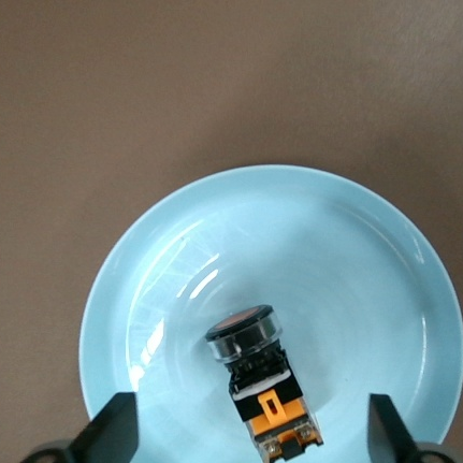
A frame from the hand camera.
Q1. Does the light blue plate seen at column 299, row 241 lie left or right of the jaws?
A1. Right.

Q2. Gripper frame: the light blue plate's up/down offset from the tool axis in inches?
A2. 2.7 in up.

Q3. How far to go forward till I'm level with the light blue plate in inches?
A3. 1.9 in.

